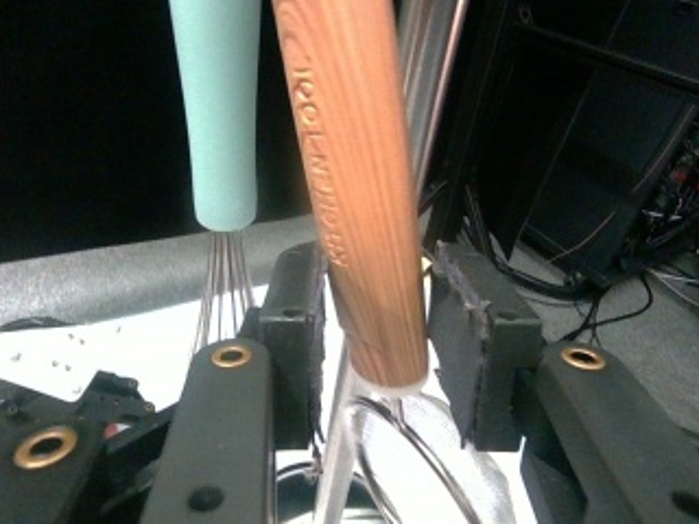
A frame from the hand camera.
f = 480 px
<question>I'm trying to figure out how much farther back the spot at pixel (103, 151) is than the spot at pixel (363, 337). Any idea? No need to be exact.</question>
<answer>99cm</answer>
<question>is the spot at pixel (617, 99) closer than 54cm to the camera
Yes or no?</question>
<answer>No</answer>
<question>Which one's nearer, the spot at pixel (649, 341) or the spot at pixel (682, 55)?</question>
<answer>The spot at pixel (682, 55)</answer>
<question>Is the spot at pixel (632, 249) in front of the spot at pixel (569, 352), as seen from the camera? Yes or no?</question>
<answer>No</answer>
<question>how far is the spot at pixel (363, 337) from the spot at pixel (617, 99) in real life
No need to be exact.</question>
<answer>143cm</answer>
